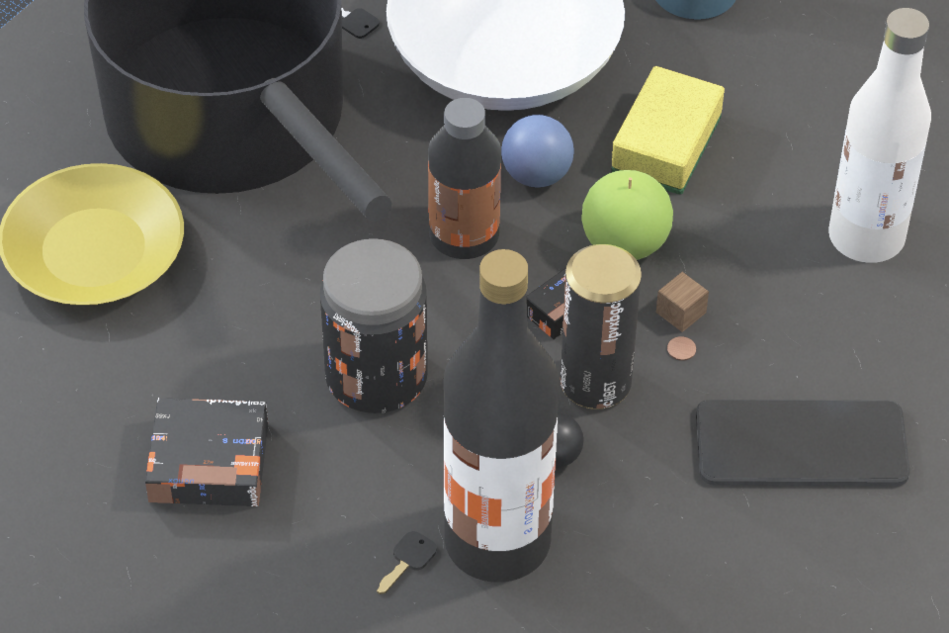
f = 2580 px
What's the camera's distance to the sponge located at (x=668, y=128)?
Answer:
about 2.04 m
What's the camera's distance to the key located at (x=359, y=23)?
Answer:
about 2.15 m
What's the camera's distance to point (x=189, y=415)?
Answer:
about 1.87 m
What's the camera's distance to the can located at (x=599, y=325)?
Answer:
about 1.83 m
